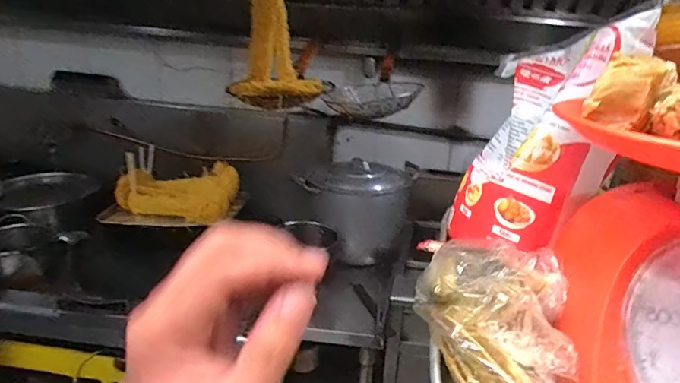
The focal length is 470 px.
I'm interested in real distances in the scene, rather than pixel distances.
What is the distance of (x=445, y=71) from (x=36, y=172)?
5.082 ft

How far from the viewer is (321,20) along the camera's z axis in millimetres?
1581

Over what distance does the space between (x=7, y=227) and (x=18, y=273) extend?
21.7 centimetres

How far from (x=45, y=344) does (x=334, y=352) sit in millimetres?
820

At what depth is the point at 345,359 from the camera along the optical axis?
4.976 feet

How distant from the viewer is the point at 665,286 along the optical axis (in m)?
0.221

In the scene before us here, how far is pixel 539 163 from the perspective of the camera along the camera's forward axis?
0.321 metres

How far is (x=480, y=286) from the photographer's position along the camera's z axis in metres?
0.236

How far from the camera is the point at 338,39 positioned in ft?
5.357

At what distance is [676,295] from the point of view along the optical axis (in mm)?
219

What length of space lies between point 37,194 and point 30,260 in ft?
1.447

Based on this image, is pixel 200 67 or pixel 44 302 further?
pixel 200 67

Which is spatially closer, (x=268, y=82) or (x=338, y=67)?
(x=268, y=82)

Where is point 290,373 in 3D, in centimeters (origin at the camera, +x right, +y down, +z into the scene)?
(-14.8, 56.8, 151.1)

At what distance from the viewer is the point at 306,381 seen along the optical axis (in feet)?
4.969

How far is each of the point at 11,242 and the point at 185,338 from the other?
1569 mm

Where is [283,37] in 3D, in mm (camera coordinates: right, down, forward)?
(-147, -410, 1288)

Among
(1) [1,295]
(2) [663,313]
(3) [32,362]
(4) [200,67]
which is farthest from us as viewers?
(4) [200,67]

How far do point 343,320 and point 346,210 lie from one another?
36.8 cm

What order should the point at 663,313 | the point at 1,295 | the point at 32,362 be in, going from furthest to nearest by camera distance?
the point at 32,362 > the point at 1,295 > the point at 663,313

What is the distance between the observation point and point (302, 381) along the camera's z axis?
1513mm

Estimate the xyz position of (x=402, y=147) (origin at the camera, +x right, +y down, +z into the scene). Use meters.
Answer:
(0.260, -0.179, 1.926)
